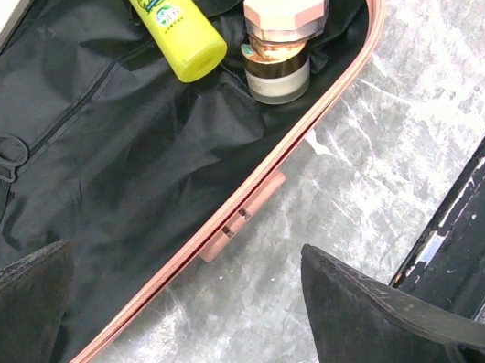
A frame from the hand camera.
As seen in the photo, from the pink hexagonal cap seen at (284, 5) the gripper is off to the left.
Horizontal move in the image needed to bring the pink hexagonal cap seen at (284, 5) to the lime-green tube: left.
